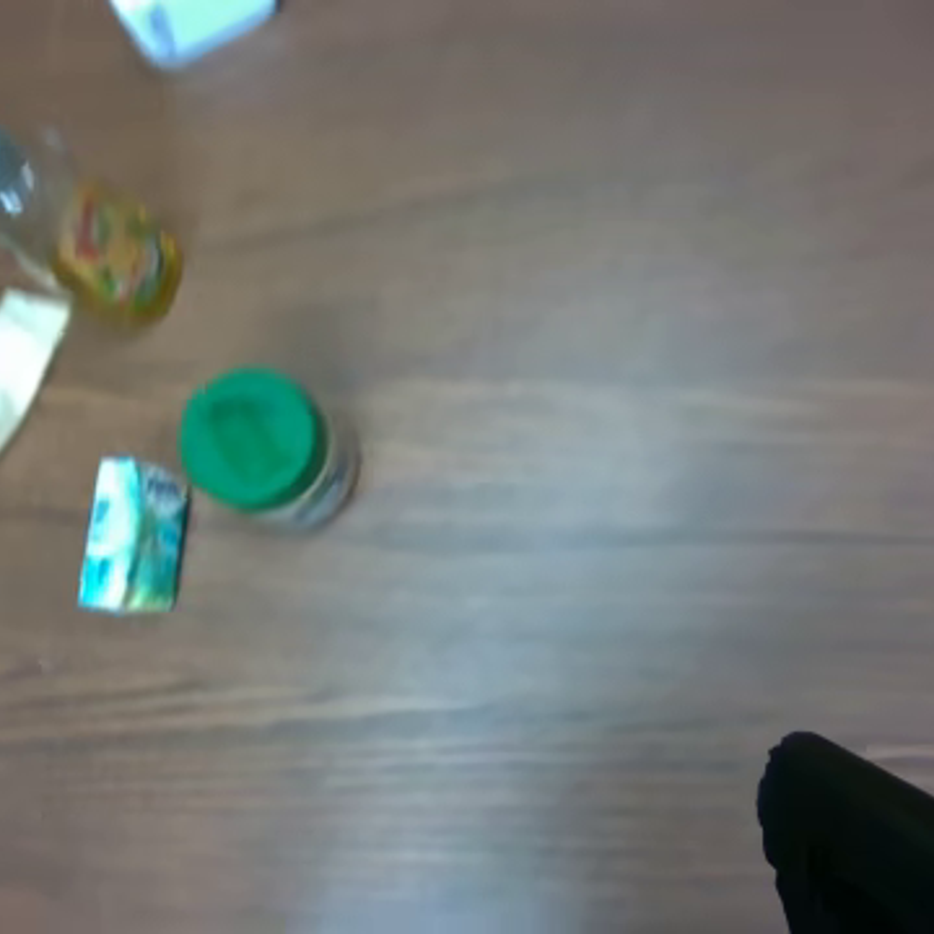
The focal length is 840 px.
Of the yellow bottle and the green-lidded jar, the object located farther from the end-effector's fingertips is the yellow bottle.
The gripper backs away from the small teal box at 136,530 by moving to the right.
